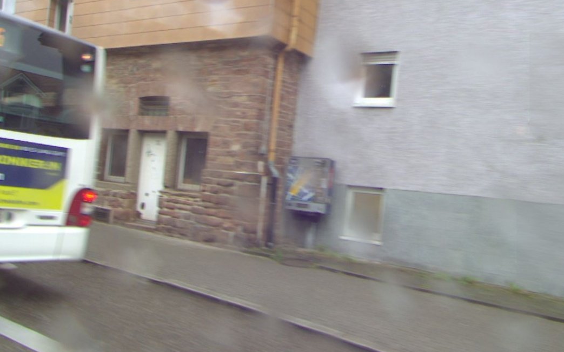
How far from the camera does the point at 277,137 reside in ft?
34.9

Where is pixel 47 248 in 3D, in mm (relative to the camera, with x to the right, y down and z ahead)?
(-2383, 715, 5526)

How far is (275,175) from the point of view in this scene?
1029 cm

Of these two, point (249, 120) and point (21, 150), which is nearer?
point (21, 150)

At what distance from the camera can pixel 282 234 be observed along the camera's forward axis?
11006 mm

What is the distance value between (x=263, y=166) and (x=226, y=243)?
1.57m

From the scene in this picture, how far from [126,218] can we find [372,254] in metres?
5.45

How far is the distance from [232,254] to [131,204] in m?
3.30

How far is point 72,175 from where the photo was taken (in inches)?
224

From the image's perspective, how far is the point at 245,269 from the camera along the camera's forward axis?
27.7ft

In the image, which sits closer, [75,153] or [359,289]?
[75,153]

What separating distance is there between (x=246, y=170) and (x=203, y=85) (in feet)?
6.77

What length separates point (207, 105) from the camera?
35.5 feet

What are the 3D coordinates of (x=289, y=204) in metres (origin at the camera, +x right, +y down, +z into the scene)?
(0.14, 0.56, 10.62)

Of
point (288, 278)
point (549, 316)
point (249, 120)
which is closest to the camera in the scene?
point (549, 316)

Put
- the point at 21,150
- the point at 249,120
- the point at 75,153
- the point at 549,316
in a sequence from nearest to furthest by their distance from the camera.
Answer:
the point at 21,150
the point at 75,153
the point at 549,316
the point at 249,120

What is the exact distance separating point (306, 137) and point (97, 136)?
5.72 m

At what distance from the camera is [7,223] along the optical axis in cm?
523

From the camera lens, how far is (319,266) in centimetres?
892

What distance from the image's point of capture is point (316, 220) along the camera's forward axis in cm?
1055

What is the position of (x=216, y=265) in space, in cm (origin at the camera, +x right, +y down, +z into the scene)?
(-105, 140, 866)

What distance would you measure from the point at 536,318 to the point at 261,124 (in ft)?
18.8
